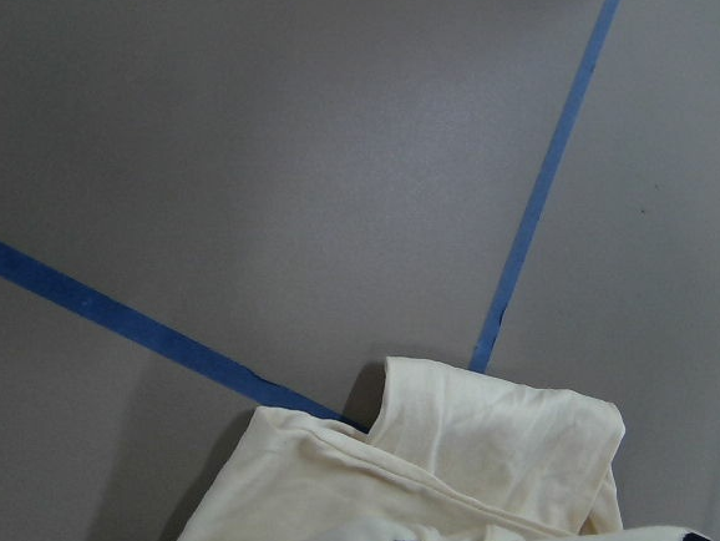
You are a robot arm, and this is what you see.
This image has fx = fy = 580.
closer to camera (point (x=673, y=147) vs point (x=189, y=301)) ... point (x=189, y=301)
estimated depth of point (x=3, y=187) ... 190 millimetres
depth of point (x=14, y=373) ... 188 millimetres
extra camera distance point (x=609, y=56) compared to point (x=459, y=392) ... 78 millimetres
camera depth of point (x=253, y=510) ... 215 millimetres
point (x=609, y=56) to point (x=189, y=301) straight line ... 275 millimetres
